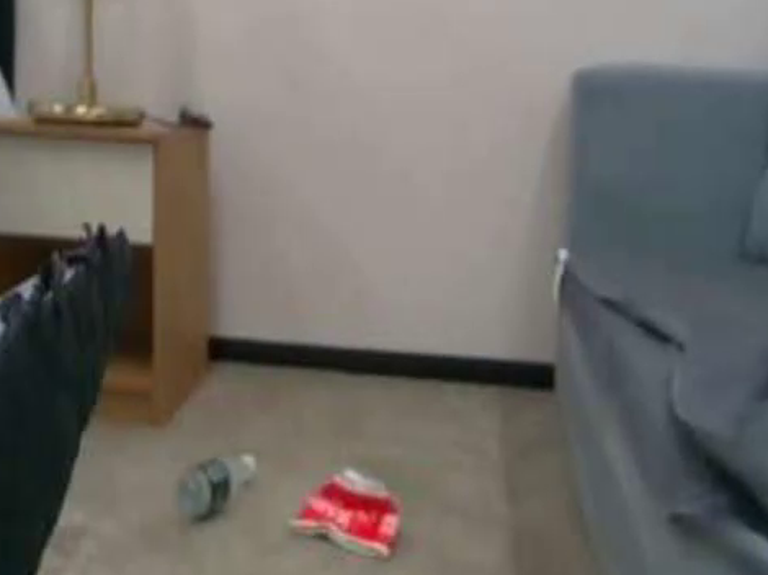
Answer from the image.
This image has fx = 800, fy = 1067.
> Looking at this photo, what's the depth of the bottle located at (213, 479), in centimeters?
127.2 centimeters
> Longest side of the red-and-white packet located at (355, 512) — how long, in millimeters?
154 millimeters
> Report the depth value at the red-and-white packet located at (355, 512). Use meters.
1.261 meters
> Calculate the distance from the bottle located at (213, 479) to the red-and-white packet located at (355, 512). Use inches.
9.1 inches
